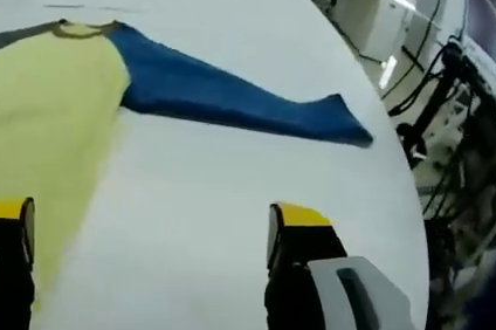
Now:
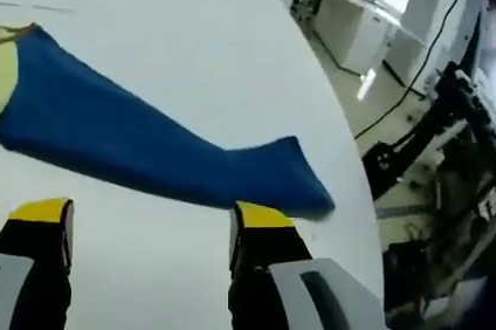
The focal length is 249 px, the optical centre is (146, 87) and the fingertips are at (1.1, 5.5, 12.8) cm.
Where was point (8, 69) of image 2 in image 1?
[113, 56]
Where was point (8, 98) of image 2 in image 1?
[129, 78]
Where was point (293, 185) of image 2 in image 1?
[342, 124]
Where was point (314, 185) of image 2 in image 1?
[357, 124]
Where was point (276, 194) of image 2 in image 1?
[333, 130]
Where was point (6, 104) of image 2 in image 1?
[130, 82]
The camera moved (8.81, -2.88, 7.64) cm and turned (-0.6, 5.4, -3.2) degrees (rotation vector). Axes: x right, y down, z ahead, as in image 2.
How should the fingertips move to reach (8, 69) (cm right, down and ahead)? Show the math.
In image 1: (113, 56)
Lens distortion: too large to triangulate
Depth ≈ 26.9 cm
Right of the camera ≈ -16.8 cm
Down from the camera ≈ -2.2 cm
From the fingertips = (right, down, depth) - fingertips = (-16.8, -2.2, 26.9) - (1.1, 5.5, 12.8) = (-17.9, -7.7, 14.1) cm
Between the fingers? no
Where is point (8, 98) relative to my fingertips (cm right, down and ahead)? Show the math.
In image 1: (129, 78)
Lens distortion: too large to triangulate
Depth ≈ 22.5 cm
Right of the camera ≈ -14.0 cm
Down from the camera ≈ 1.1 cm
From the fingertips = (right, down, depth) - fingertips = (-14.0, 1.1, 22.5) - (1.1, 5.5, 12.8) = (-15.1, -4.4, 9.7) cm
Between the fingers? no
